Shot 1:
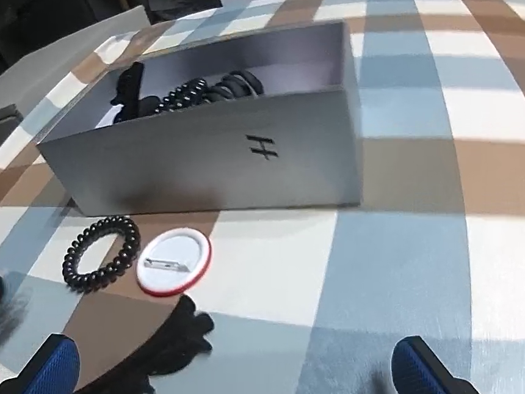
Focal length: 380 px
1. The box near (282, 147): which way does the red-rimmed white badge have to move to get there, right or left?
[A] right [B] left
A
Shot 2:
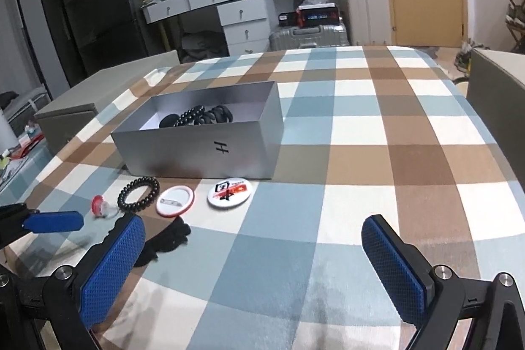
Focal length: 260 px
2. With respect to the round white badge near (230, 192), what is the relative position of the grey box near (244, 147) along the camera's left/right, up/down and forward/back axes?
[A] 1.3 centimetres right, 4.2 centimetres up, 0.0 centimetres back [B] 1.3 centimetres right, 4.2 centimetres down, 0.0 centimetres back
A
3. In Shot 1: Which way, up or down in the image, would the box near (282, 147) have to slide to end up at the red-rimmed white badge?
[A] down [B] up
A
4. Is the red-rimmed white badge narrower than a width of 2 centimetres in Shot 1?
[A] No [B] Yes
A
